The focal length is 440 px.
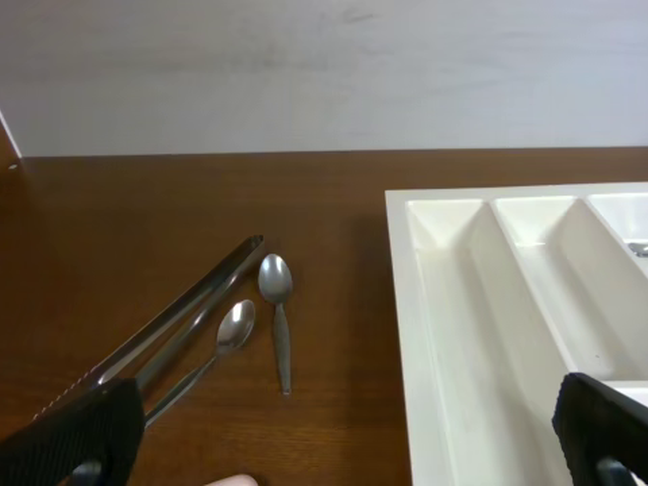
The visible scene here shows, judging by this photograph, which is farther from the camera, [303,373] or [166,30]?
[166,30]

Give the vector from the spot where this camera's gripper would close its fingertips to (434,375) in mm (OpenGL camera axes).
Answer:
(55, -39, -142)

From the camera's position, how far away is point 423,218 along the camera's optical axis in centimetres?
39.8

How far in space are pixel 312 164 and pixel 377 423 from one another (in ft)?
1.300

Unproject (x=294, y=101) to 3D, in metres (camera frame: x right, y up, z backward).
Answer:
(-0.038, 0.189, -0.592)

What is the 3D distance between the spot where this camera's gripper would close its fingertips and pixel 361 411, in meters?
0.199

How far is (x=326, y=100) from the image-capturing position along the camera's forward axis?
0.586 meters

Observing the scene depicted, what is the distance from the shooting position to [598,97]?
532 mm

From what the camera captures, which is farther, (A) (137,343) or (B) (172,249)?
(B) (172,249)

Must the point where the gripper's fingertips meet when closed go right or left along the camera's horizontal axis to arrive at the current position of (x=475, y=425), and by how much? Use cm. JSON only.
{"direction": "right", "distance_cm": 8.9}

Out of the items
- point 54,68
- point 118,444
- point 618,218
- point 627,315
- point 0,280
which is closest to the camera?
point 118,444

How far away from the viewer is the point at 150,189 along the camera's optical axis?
57.0 centimetres

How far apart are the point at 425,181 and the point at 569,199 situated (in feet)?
0.590

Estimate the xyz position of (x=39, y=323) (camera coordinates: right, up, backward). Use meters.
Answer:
(-0.236, -0.067, -0.379)

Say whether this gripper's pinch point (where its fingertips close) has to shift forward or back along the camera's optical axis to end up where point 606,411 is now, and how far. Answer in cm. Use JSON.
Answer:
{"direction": "back", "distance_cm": 2.1}

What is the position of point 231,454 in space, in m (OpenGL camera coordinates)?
(-0.055, -0.126, -0.263)

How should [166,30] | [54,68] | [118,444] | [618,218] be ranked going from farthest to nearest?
[54,68]
[166,30]
[618,218]
[118,444]

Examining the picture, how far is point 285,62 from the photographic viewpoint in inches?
22.31

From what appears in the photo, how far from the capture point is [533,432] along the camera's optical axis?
25.5 cm

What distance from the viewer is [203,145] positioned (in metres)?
0.646

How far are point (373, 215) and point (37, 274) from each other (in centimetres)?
33.8

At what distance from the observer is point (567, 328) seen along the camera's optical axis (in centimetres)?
31.6

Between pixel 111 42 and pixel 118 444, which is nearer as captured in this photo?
pixel 118 444

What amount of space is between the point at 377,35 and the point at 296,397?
1.440 feet

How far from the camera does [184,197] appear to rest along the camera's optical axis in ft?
1.788

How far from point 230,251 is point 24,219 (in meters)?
0.279

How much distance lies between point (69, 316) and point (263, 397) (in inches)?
7.90
